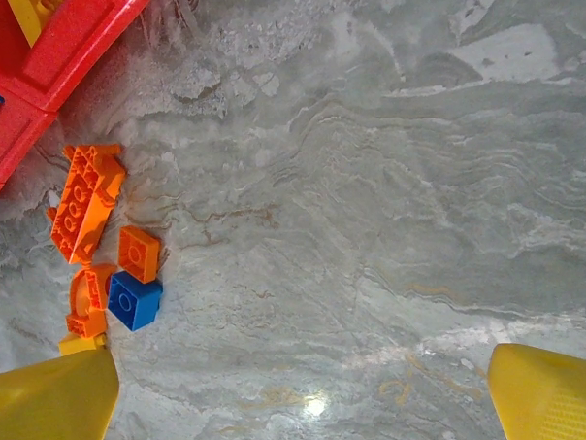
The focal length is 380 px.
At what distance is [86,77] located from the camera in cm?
28.1

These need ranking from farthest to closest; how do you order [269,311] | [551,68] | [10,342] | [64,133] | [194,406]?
[10,342], [64,133], [194,406], [269,311], [551,68]

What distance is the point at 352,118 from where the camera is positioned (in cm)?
17.6

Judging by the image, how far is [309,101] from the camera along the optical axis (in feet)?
0.610

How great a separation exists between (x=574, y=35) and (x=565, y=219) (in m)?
0.064

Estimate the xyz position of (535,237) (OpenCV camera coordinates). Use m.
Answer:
(0.094, 0.007, 0.144)

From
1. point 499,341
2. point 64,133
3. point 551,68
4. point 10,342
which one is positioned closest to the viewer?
point 551,68

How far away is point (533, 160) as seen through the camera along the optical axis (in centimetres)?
14.0

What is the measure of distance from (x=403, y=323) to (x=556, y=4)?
14.0cm

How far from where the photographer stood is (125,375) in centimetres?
33.5

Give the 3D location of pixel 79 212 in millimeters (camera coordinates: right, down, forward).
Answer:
(-159, -6, 283)

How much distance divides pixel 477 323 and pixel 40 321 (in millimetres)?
440

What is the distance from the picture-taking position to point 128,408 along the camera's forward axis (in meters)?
0.345

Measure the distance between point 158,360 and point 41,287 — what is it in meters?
0.185

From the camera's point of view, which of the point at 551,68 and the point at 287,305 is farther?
the point at 287,305

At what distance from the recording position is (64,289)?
36.7 centimetres

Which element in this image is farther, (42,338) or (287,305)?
(42,338)

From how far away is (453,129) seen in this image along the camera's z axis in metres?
0.153

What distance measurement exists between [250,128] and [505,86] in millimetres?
124

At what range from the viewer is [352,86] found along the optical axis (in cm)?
17.3

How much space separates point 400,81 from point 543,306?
0.357 ft

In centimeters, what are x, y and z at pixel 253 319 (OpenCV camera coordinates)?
(-2.4, 6.2, 23.6)
